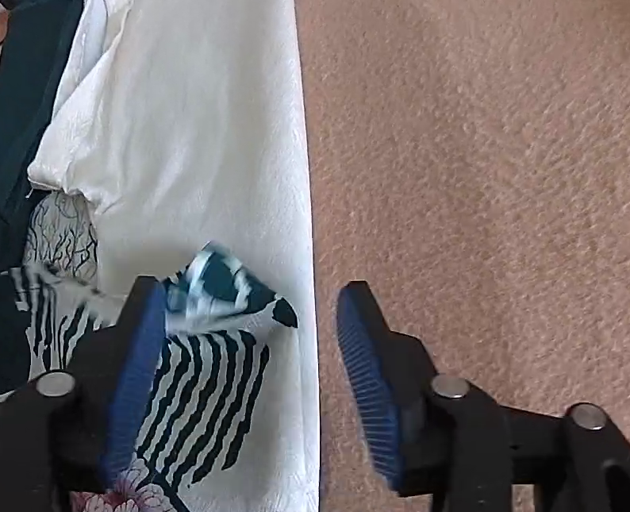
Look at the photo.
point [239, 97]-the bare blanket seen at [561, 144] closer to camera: The bare blanket seen at [561, 144].
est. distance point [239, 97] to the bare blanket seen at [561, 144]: 13 cm.
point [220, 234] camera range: 19 cm.
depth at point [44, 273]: 23 cm.
